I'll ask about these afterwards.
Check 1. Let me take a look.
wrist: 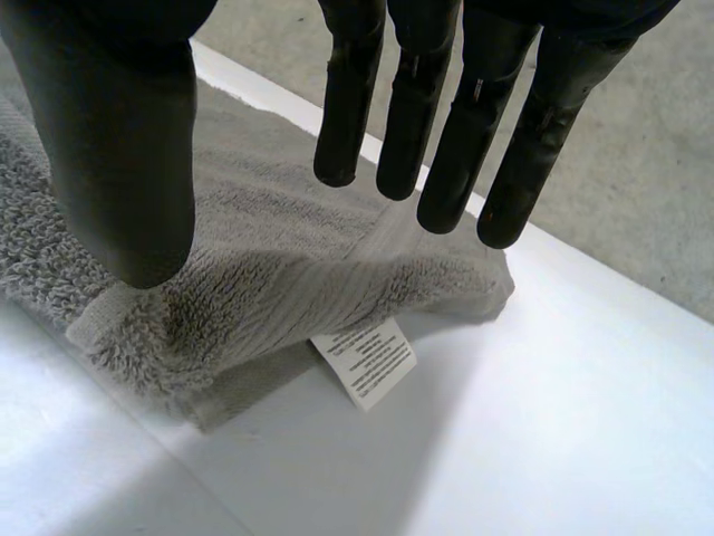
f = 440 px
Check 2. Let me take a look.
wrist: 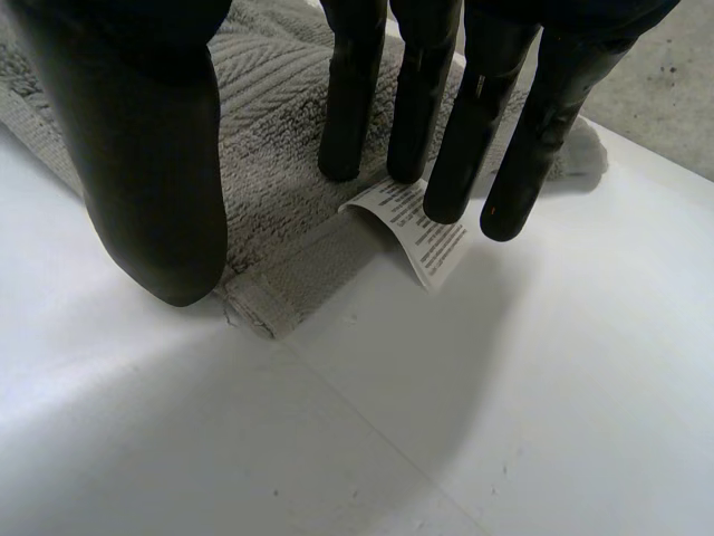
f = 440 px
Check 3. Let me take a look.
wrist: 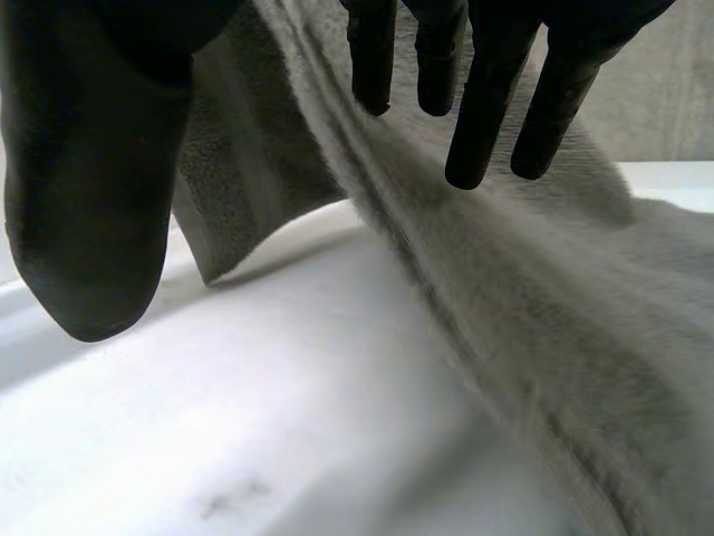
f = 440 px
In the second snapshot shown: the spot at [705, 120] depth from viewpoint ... 18 inches
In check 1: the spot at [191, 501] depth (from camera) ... 5 inches
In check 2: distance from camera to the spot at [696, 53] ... 18 inches
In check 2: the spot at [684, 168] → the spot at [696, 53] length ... 5 inches
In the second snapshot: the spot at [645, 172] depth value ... 16 inches
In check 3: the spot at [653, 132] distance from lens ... 23 inches
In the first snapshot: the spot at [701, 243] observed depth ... 20 inches
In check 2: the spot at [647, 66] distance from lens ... 19 inches
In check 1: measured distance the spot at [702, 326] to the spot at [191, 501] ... 22 inches
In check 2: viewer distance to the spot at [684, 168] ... 19 inches
